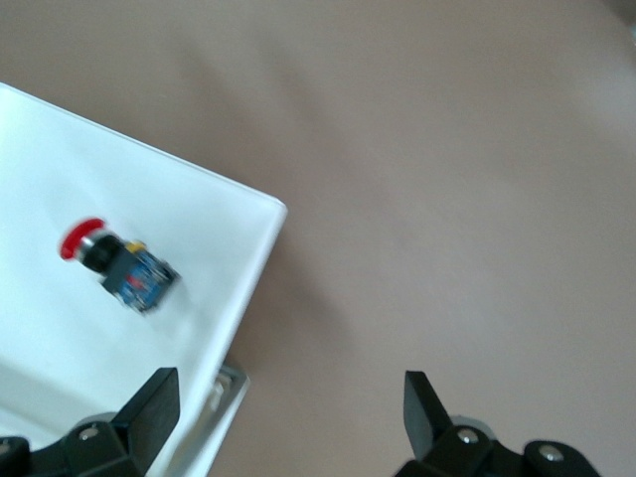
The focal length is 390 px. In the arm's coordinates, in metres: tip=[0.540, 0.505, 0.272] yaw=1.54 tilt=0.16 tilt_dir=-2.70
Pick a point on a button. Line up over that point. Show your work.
Button: at (119, 266)
Going straight down, the gripper lands at: (326, 298)
Gap right in the picture ≈ -0.139 m
Gap up in the picture ≈ 0.045 m
Picture right, in the arm's axes = (cos(yaw), sin(yaw)) = (cos(1.54), sin(1.54)) = (0.031, 1.000)
Picture up, in the arm's axes = (-sin(yaw), cos(yaw)) = (-1.000, 0.031)
Move = gap right × picture right + gap up × picture up = -0.139 × (0.031, 1.000) + 0.045 × (-1.000, 0.031) = (-0.049, -0.138) m
Goal = tip + move = (0.540, 0.505) + (-0.049, -0.138) = (0.491, 0.367) m
Length of the move = √((-0.049)² + (-0.138)²) = 0.146 m
Already lined up (within 0.02 m)? 0.146 ≥ 0.02, so no
